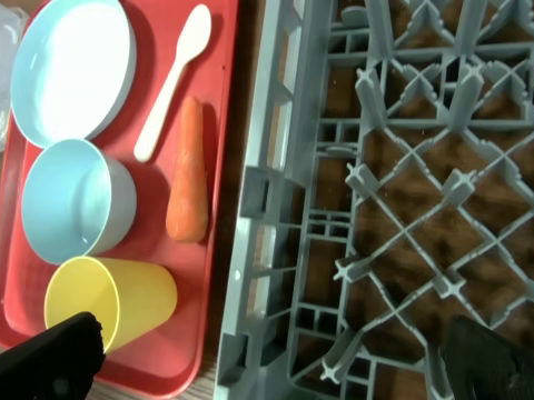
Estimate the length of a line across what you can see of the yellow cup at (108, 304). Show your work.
True size ≈ 9.8 cm
Edges: (46, 297), (172, 313)
Size in the image = sqrt((172 - 46)^2 + (313 - 297)^2) = 127 px
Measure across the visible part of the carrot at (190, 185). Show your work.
True size ≈ 12.1 cm
Edges: (183, 241), (202, 109)
Size in the image = sqrt((202 - 183)^2 + (241 - 109)^2) = 133 px
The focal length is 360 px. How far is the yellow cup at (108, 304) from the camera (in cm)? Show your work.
Depth = focal length * true size / size in the image = 360 * 9.8 / 127 = 27.8 cm
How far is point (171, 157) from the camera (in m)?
0.347
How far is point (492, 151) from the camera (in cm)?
22.3
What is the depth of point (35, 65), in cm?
43.0
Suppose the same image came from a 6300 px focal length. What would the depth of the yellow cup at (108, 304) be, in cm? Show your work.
Depth = focal length * true size / size in the image = 6300 * 9.8 / 127 = 486.1 cm
